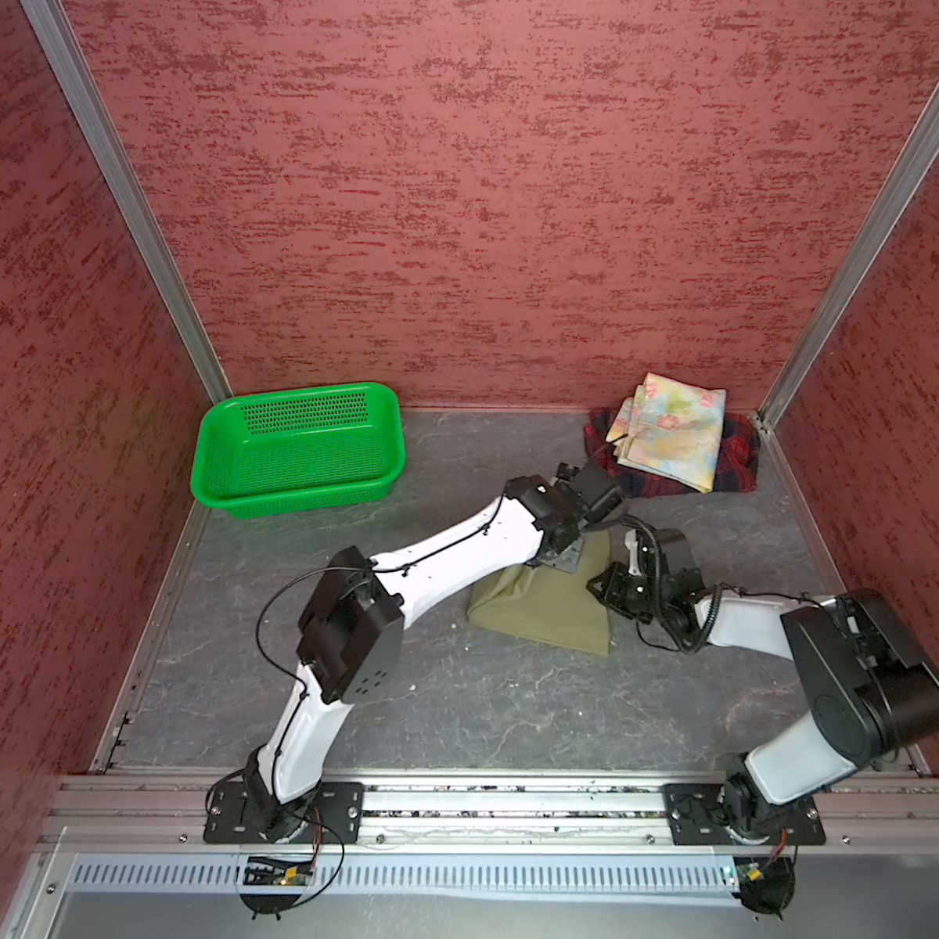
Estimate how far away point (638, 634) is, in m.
0.842
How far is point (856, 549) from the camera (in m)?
1.005
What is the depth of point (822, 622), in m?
0.498
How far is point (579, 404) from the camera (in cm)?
126.7
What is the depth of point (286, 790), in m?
0.618
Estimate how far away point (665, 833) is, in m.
0.745
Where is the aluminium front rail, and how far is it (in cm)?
(913, 811), 76.9 cm
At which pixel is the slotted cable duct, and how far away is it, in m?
(713, 875), 0.718 m
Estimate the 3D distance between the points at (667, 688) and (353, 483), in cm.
61.3
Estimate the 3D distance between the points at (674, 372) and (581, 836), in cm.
86.5
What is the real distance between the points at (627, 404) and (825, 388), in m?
0.372
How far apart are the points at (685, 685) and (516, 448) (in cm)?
53.9
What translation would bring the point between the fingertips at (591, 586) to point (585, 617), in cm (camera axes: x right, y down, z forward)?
-2.4, 3.5, -6.9
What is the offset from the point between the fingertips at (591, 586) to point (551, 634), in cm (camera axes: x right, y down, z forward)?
-7.9, 6.1, -6.9
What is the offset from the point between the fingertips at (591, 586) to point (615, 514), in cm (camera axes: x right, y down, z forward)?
6.8, -11.3, 11.2
